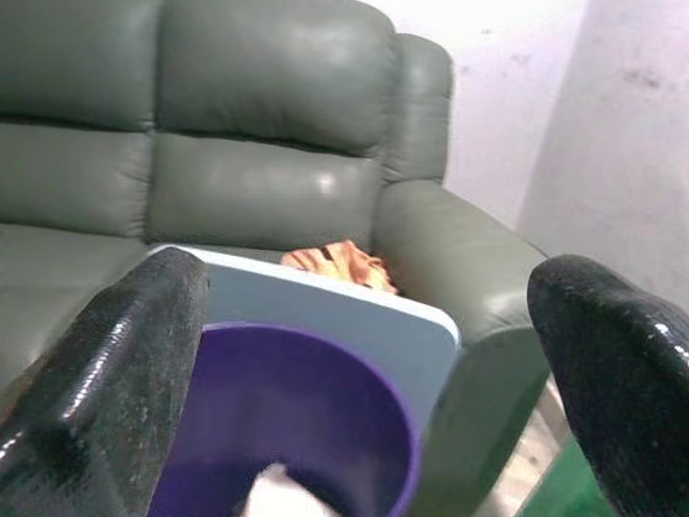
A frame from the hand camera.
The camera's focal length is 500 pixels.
At what distance from the camera does point <316, 297> appear? Answer in centimeters. Roughly is fine.
Answer:
55 cm
I need to know which of point <630, 288> and point <434, 265> is farther from the camera.
Answer:
point <434, 265>
So how far away from us is point <654, 140> in this picture? Answer in centimeters. Roughly is fine.
Answer:
106 cm
Looking at this photo, what's the depth of point <460, 265>? Answer in centimeters. Roughly is fine.
Answer:
86 cm
Judging from the image, how far is point <654, 140> from point <483, 468>? Answer in centimeters. Roughly is fine.
Answer:
75 cm
I'm checking: point <483, 468> further than 50 cm from the camera?
Answer:
yes
What's the depth of point <309, 299> in this frame? Answer in centimeters. Roughly is fine.
Answer:
56 cm
How far is point <434, 265> to point <460, 265>? Answer in centimeters. Roughly is fine.
Answer:
5 cm
